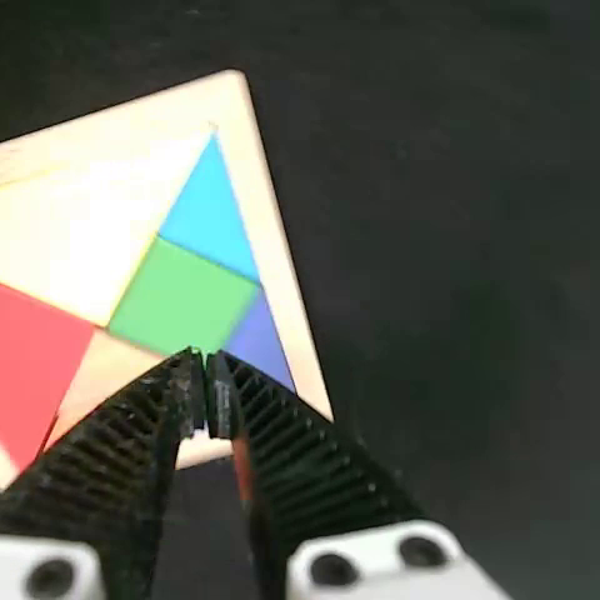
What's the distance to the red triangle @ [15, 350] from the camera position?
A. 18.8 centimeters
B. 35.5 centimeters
A

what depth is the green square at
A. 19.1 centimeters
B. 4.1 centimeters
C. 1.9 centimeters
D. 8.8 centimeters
A

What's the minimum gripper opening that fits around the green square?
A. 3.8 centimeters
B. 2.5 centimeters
A

